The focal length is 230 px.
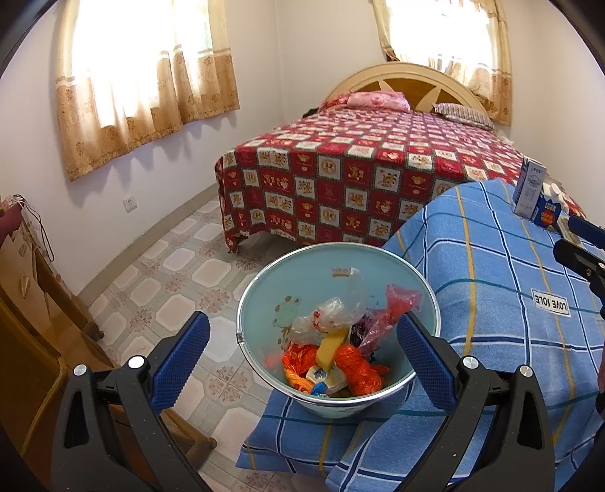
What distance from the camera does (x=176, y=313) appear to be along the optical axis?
97.3cm

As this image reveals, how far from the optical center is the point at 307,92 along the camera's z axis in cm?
234.1

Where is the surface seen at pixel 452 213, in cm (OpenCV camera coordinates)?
(25.9, -6.2, 34.0)

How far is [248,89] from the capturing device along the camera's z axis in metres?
1.90

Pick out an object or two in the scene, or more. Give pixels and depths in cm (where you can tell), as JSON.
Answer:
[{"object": "pale green bucket", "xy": [264, 288], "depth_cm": 29.6}, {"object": "blue plaid-covered table", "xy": [492, 288], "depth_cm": 20.8}, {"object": "red patterned cover", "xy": [359, 170], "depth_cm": 71.4}, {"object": "wooden cabinet", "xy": [34, 302]}]

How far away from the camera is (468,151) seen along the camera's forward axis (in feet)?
2.23

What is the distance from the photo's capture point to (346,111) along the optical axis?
1653 mm

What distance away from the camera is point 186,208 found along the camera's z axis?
167.4cm

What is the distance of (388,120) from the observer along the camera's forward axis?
52.59 inches

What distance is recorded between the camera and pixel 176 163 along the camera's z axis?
4.847ft

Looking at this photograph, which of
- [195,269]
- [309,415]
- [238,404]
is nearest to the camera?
[309,415]

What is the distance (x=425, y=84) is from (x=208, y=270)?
262.9cm

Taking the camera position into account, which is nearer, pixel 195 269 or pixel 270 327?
pixel 270 327

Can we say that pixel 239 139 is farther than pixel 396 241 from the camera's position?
Yes

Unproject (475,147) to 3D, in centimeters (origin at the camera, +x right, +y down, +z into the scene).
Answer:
(83.2, -49.1, 81.6)

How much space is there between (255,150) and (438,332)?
34.17 inches

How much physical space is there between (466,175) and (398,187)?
0.761 ft

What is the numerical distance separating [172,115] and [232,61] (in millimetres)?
823
